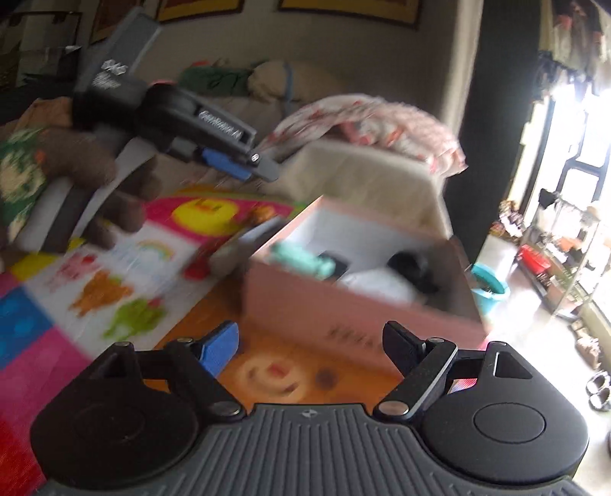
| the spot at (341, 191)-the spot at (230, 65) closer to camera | spot at (341, 191) |
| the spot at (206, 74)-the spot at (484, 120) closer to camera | spot at (484, 120) |
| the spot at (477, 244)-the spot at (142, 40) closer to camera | spot at (142, 40) |
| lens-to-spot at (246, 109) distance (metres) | 1.104 |
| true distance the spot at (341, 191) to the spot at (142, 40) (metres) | 0.421 |
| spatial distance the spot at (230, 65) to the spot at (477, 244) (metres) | 1.417 |
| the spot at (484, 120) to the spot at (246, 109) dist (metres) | 0.953 |
